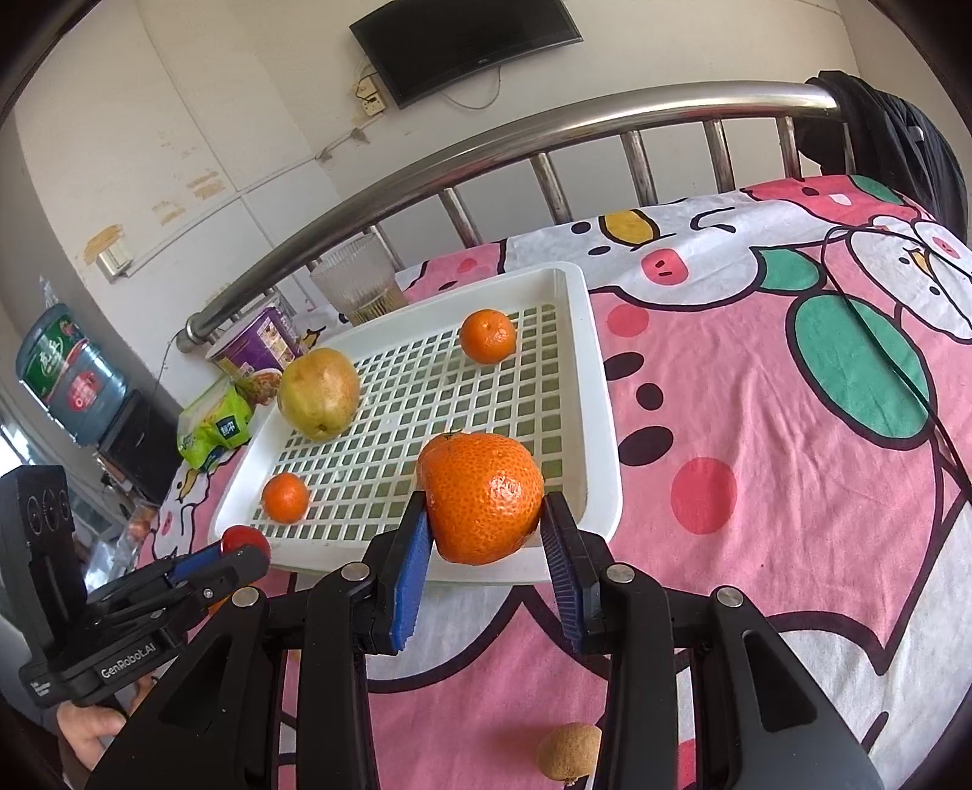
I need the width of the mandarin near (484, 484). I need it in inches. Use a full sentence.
The mandarin near (484, 484) measures 1.4 inches across.
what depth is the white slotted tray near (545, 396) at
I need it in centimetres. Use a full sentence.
From the lens, the white slotted tray near (545, 396) is about 22.7 centimetres away.
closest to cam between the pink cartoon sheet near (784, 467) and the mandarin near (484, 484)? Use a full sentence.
Of the two, the pink cartoon sheet near (784, 467) and the mandarin near (484, 484), the one nearest the camera is the mandarin.
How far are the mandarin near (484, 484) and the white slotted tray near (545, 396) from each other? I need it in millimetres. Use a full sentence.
A string stretched from the mandarin near (484, 484) to the white slotted tray near (545, 396) would measure 131 millimetres.
